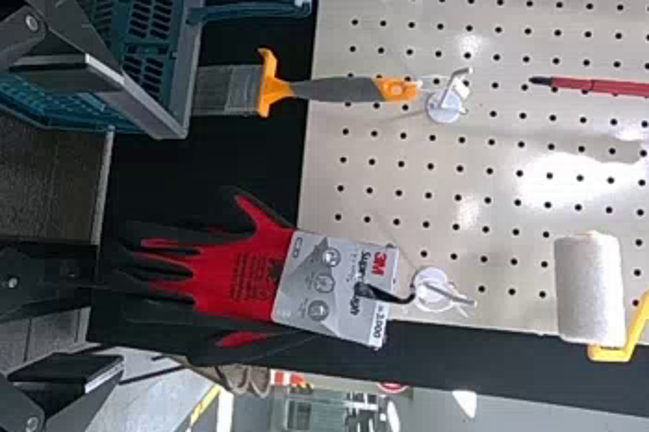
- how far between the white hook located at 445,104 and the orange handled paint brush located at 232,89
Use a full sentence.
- The straight-line distance between the white hook located at 445,104 and the orange handled paint brush located at 232,89 is 20.9 centimeters.
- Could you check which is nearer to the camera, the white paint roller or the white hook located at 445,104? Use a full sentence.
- Of the white paint roller and the white hook located at 445,104, the one in front from the camera's view is the white paint roller.
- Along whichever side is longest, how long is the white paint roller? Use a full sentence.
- The real-world length of the white paint roller comes to approximately 7.8 centimeters.
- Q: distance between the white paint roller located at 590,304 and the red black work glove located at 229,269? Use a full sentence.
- The actual distance between the white paint roller located at 590,304 and the red black work glove located at 229,269 is close to 26.9 centimeters.
